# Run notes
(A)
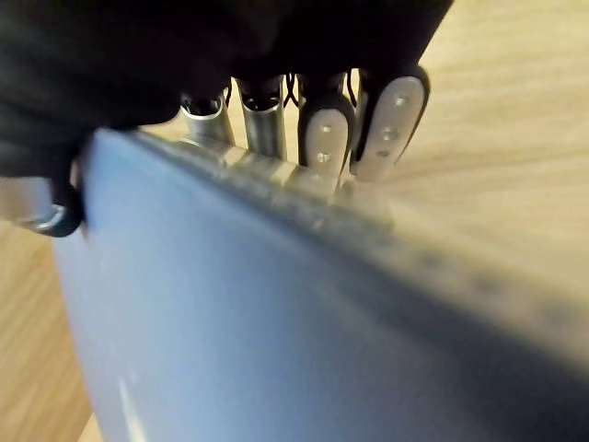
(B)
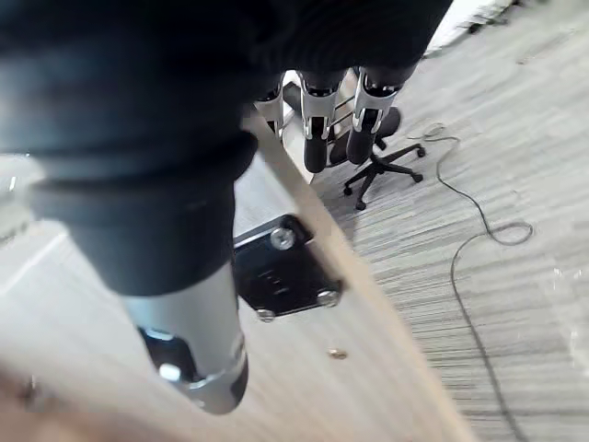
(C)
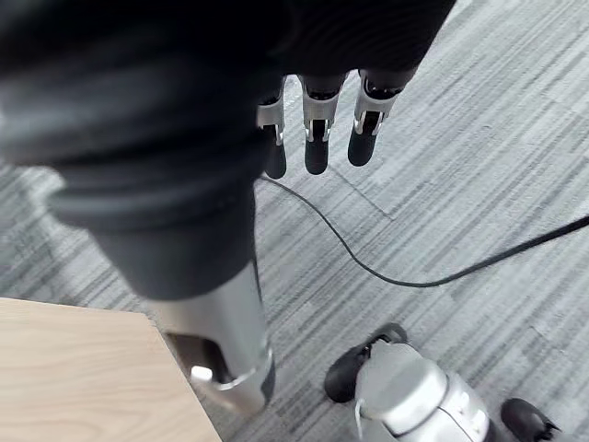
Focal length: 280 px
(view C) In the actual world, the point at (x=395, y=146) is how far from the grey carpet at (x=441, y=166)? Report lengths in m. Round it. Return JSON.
{"answer_m": 0.11}
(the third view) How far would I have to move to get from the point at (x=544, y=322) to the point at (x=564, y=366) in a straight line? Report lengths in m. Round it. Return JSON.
{"answer_m": 0.07}
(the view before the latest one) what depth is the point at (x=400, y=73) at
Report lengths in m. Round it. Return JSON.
{"answer_m": 0.09}
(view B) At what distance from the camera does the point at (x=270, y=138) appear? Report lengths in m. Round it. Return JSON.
{"answer_m": 0.10}
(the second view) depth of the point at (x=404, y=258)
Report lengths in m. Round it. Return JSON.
{"answer_m": 1.16}
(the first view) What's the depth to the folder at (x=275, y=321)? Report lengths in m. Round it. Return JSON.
{"answer_m": 0.06}
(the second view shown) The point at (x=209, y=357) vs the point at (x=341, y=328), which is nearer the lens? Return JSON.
{"answer": "point at (x=209, y=357)"}
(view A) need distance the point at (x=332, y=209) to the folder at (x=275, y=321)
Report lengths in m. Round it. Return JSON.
{"answer_m": 0.03}
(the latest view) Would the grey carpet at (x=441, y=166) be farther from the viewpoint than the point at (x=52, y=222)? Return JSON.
{"answer": false}
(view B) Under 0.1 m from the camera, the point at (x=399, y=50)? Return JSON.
{"answer": true}
